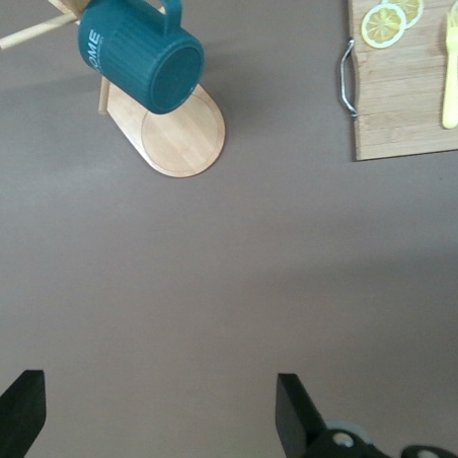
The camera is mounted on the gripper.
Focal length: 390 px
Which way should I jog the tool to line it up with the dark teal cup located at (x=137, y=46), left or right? My answer: left.
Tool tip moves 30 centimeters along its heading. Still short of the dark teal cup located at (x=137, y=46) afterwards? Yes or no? no
